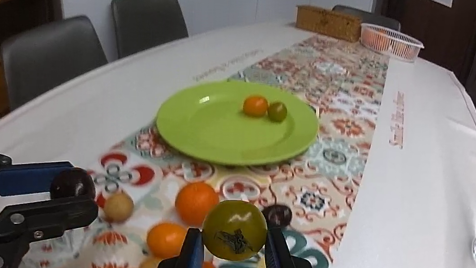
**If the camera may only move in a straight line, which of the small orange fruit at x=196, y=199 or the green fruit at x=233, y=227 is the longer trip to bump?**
the small orange fruit

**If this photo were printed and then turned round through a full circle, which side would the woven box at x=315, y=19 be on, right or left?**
right

